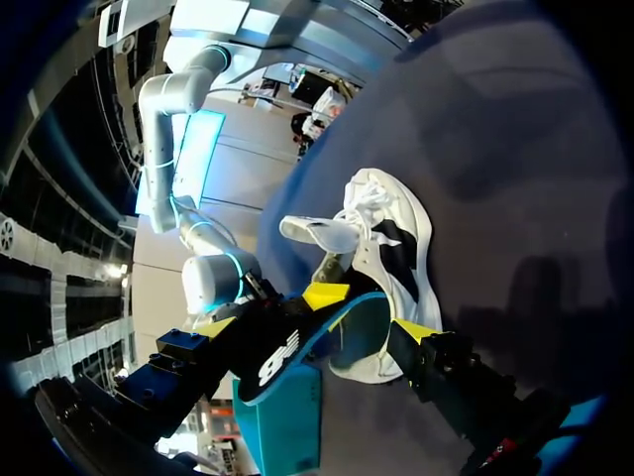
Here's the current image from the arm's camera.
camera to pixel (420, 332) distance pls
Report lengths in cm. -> The camera is 7.9 centimetres from pixel (420, 332).
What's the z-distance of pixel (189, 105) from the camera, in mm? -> Looks like 355 millimetres.
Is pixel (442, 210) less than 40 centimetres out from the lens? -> yep
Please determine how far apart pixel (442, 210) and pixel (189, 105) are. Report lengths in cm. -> Estimated: 55.9 centimetres.
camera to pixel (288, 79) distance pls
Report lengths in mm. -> Roughly 2042 millimetres.
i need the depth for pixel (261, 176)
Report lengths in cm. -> Close to 240.2 centimetres.
